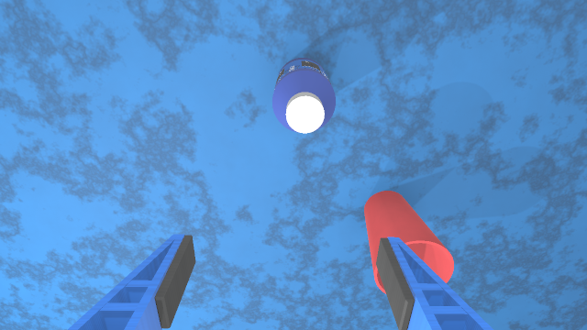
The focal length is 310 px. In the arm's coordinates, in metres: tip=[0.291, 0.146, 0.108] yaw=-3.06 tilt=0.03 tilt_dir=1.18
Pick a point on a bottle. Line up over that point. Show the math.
Bottle: at (303, 96)
Where the gripper would land: (291, 107)
Gap right in the image ≈ 0.009 m
Gap up in the image ≈ 0.008 m
Image right, in the arm's axes = (cos(yaw), sin(yaw)) = (cos(-3.06), sin(-3.06)) = (-0.997, -0.082)
Image up, in the arm's axes = (-sin(yaw), cos(yaw)) = (0.082, -0.997)
Move = gap right · image right + gap up · image up = 0.009 · (-0.997, -0.082) + 0.008 · (0.082, -0.997) = (-0.008, -0.009) m
Target = tip + move = (0.291, 0.146) + (-0.008, -0.009) = (0.283, 0.137) m
Length of the move = √((-0.008)² + (-0.009)²) = 0.012 m
Lined up to begin with (within 0.02 m)? 0.012 < 0.02, so yes
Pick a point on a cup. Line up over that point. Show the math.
Cup: at (406, 226)
Where the gripper would land: (291, 107)
Gap right in the image ≈ 0.122 m
Gap up in the image ≈ -0.131 m
Image right, in the arm's axes = (cos(yaw), sin(yaw)) = (cos(-3.06), sin(-3.06)) = (-0.997, -0.082)
Image up, in the arm's axes = (-sin(yaw), cos(yaw)) = (0.082, -0.997)
Move = gap right · image right + gap up · image up = 0.122 · (-0.997, -0.082) + (-0.131) · (0.082, -0.997) = (-0.132, 0.121) m
Target = tip + move = (0.291, 0.146) + (-0.132, 0.121) = (0.159, 0.267) m
Length of the move = √((-0.132)² + 0.121²) = 0.179 m
Lined up to begin with (within 0.02 m)? 0.179 ≥ 0.02, so no
